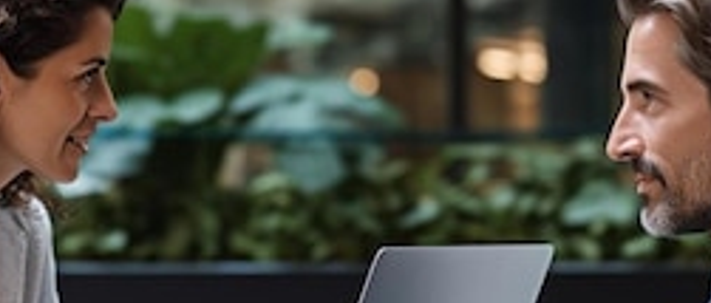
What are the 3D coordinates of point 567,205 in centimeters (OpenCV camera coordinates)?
(53, 13, 589)

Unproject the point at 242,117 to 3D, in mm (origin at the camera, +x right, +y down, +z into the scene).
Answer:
(-289, -87, 6067)

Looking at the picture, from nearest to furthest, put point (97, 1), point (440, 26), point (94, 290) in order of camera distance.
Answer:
point (97, 1) → point (94, 290) → point (440, 26)

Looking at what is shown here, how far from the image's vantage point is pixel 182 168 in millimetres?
5869

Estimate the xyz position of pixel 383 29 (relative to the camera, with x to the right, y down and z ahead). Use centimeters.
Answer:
(10, -42, 814)

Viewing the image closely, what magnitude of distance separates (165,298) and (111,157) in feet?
2.63

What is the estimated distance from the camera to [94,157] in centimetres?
583

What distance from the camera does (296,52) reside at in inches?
309

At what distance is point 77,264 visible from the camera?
5305mm

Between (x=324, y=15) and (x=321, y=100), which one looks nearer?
(x=321, y=100)

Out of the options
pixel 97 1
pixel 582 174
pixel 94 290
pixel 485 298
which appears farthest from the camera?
pixel 582 174

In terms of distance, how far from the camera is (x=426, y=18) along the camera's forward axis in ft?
26.7

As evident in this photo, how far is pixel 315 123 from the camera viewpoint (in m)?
6.15

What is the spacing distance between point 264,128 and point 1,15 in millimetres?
3153

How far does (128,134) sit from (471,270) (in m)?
3.52

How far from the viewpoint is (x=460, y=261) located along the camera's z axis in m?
2.39

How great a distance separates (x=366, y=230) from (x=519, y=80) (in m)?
2.29

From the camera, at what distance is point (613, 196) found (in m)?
5.85

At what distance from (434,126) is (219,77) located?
1.91 meters

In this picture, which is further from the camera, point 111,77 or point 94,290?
point 111,77

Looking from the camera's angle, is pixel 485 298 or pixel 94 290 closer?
pixel 485 298

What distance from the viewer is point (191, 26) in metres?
6.21

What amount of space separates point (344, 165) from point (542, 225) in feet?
1.70
